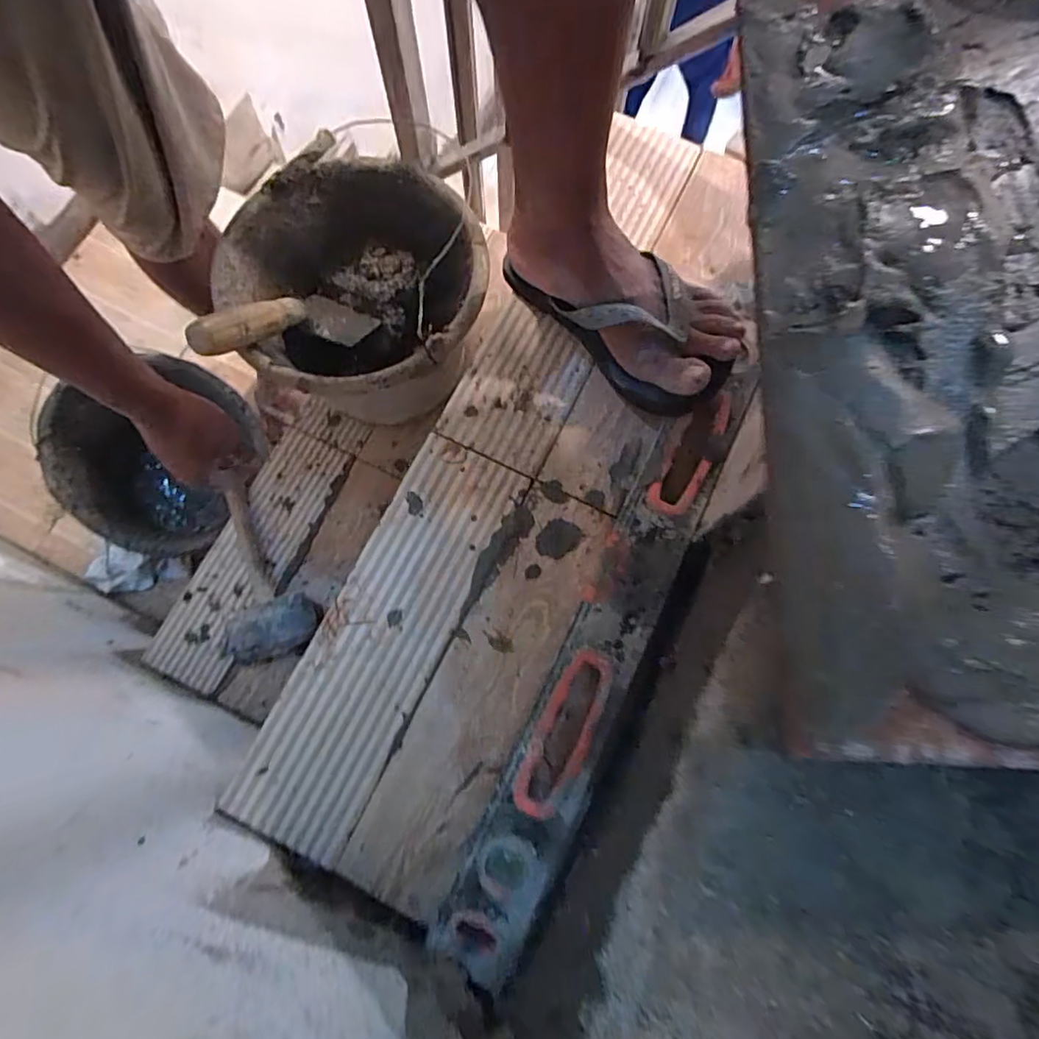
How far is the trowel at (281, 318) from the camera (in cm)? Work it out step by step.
Edge pixels: (184, 335), (381, 321)
Real size ~ 21.2 cm
Size in pixels = sqrt((381 - 184)**2 + (335 - 321)**2) = 197 px
Focal length ~ 550 px
Distance from the camera = focal length * real size / size in pixels = 550 * 21.2 / 197 = 59.2 cm
